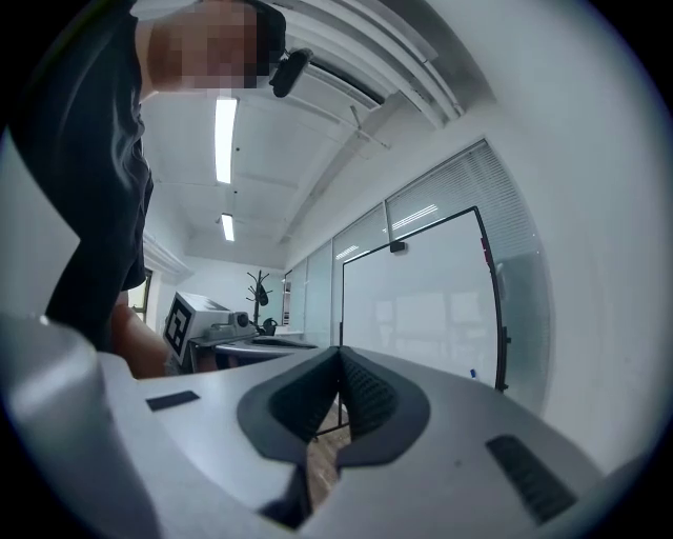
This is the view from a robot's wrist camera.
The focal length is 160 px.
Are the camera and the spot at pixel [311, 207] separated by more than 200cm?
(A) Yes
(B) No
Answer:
A
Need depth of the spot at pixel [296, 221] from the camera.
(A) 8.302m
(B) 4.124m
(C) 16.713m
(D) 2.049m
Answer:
B
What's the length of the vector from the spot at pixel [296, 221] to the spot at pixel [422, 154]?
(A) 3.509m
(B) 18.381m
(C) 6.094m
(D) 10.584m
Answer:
A
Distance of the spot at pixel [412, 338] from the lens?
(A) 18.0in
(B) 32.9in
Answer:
B
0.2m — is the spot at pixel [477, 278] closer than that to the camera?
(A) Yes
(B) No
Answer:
B
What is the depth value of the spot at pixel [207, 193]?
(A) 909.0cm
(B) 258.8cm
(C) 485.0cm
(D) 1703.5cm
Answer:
B
